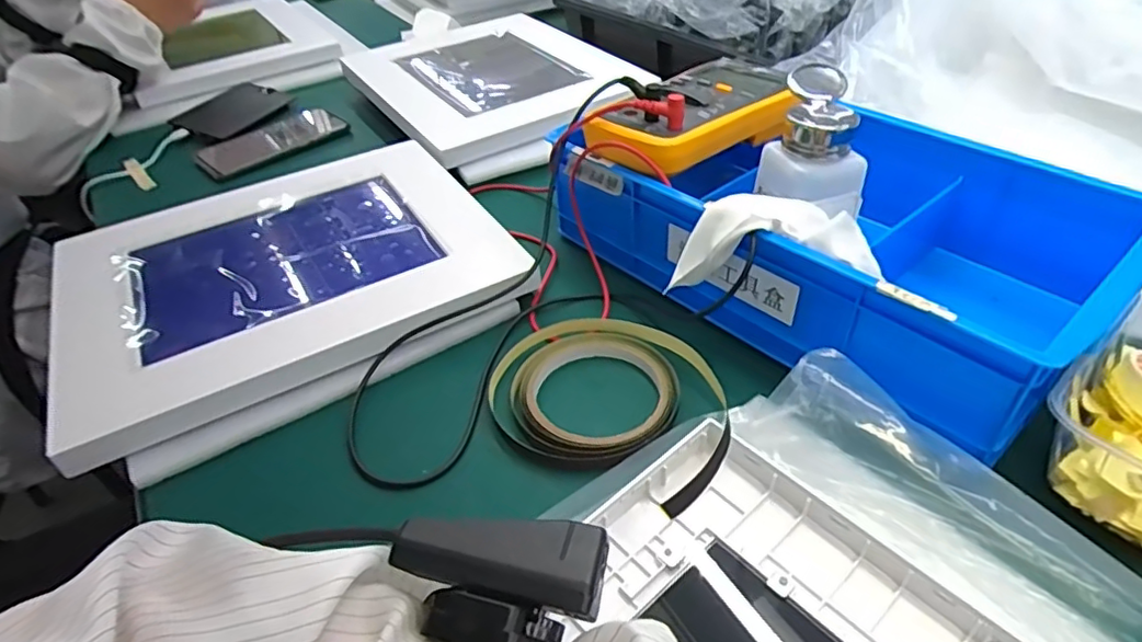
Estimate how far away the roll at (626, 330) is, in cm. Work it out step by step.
Edge pixels: (510, 348), (720, 468)
Real span ~ 14.5 cm
Span in the image = sqrt((720 - 510)**2 + (468 - 348)**2) = 242 px
Focal length ~ 650 px
Distance = focal length * real span / span in the image = 650 * 14.5 / 242 = 38.9 cm
